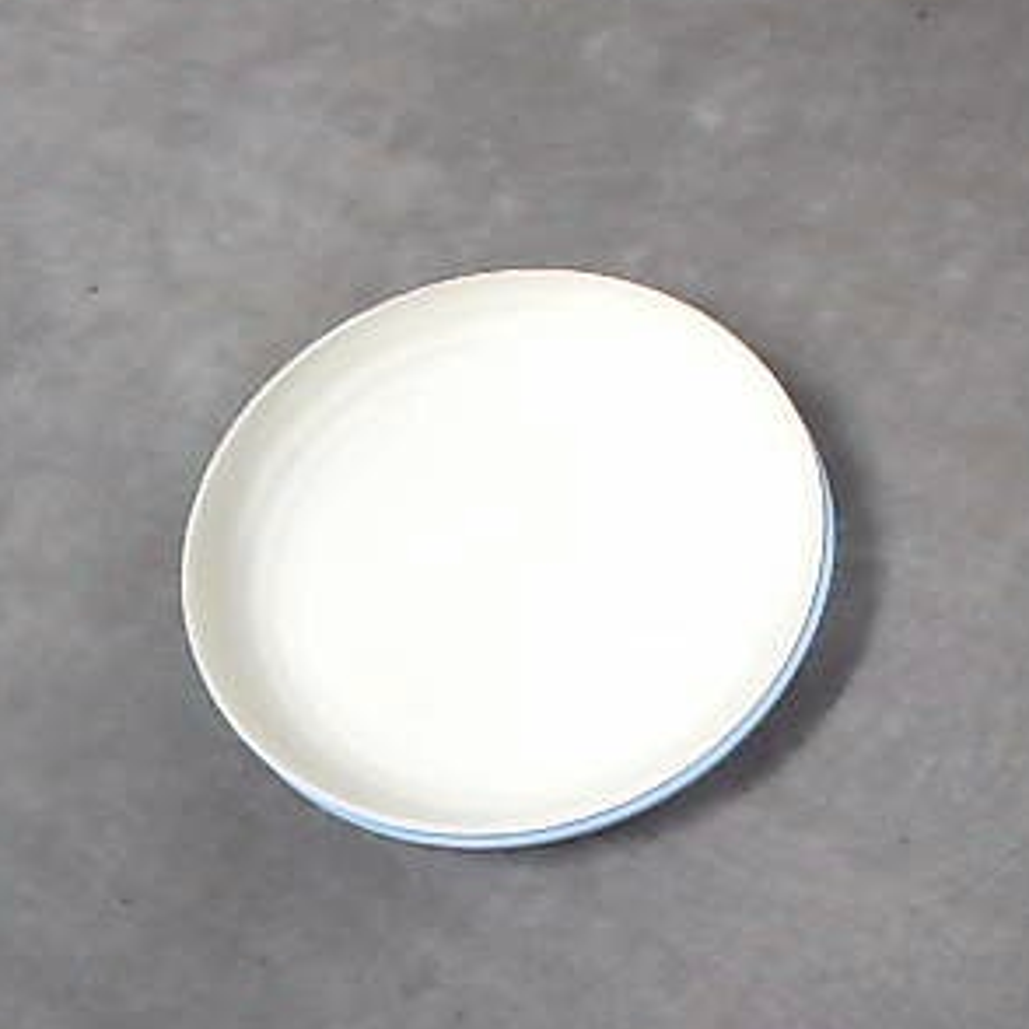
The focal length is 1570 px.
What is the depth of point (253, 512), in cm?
53.2
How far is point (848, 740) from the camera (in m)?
0.47
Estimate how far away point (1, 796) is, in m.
0.52
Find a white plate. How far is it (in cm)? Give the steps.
Position in the image: (509, 540)
Edges: (219, 702), (795, 414)
Apparent size = sqrt((795 - 219)^2 + (702 - 414)^2) = 644 px
Real size: about 20.1 cm
Distance from the camera = focal length * real size / apparent size = 1570 * 20.1 / 644 = 49.0 cm
